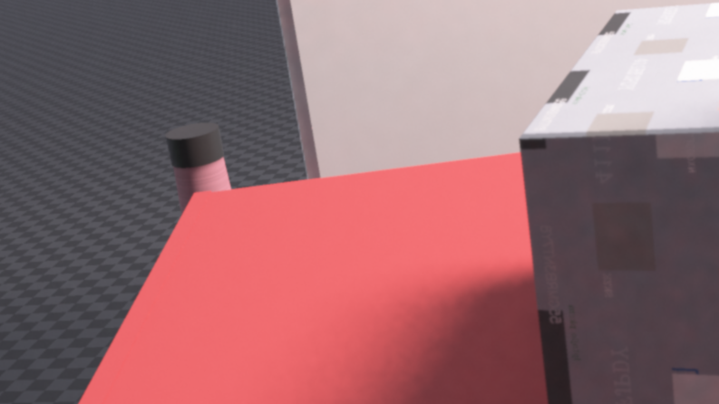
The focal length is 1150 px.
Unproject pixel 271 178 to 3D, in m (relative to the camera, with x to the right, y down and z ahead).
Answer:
(-0.118, -0.031, 1.551)

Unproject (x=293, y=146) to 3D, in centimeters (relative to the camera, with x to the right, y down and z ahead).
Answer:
(-9.7, -8.1, 168.4)

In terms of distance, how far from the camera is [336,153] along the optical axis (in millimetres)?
677

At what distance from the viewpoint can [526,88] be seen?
676mm

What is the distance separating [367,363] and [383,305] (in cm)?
3.9

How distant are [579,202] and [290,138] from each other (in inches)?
58.78

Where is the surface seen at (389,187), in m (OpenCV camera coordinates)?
(0.012, -0.006, 0.475)

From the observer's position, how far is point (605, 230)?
246 millimetres

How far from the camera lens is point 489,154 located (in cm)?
68.7

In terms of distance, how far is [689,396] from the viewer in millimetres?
253

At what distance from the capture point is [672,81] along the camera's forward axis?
0.27 m

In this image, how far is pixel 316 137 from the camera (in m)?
0.67

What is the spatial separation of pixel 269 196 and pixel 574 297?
0.820ft

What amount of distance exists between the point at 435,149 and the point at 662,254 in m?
0.44

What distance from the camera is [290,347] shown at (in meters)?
0.35

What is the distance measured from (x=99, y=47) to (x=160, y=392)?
2.50 meters

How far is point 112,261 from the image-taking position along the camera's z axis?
4.403ft
